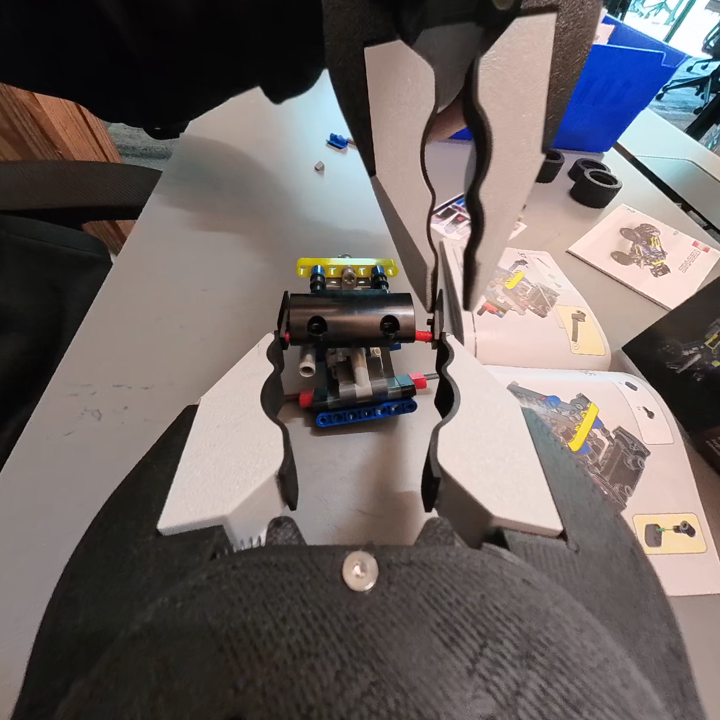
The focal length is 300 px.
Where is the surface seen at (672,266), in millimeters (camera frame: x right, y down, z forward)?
(298, -89, 288)

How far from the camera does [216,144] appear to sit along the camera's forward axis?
1.109 feet

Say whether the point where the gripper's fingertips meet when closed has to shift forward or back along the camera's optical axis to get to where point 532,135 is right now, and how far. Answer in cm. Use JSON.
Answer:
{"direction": "back", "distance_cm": 4.0}

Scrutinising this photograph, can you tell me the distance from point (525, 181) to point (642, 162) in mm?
491

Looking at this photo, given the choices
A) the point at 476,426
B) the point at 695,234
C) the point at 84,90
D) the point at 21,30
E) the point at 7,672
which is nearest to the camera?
the point at 476,426

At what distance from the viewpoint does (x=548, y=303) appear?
0.23 meters

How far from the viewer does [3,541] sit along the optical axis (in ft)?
0.43

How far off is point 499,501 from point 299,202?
1.006ft

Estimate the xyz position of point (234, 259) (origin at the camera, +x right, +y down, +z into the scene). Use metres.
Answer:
(-0.101, -0.081, 0.243)

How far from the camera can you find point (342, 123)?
399 millimetres

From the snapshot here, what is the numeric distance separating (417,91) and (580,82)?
40.8 centimetres

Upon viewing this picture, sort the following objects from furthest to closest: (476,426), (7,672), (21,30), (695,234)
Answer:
1. (695,234)
2. (21,30)
3. (7,672)
4. (476,426)

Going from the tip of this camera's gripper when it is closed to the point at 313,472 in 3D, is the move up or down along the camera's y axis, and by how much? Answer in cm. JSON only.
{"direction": "down", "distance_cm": 7.4}

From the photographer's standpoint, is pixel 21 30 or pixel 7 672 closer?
pixel 7 672

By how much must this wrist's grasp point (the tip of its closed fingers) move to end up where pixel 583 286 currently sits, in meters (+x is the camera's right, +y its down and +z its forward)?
(0.196, -0.050, 0.113)

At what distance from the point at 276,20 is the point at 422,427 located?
0.824 feet

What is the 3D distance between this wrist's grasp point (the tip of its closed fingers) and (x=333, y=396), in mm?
36

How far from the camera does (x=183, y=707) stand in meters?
0.04

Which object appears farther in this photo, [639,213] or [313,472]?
[639,213]

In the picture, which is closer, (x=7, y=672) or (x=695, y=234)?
(x=7, y=672)

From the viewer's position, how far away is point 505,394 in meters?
0.09

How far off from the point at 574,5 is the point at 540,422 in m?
0.14

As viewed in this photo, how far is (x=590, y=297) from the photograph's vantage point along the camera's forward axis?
258 millimetres

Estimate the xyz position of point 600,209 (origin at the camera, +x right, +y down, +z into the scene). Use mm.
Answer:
(272, -170, 341)

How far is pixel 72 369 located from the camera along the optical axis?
0.18 meters

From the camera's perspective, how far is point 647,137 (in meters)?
0.48

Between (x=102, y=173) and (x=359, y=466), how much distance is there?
1.408 feet
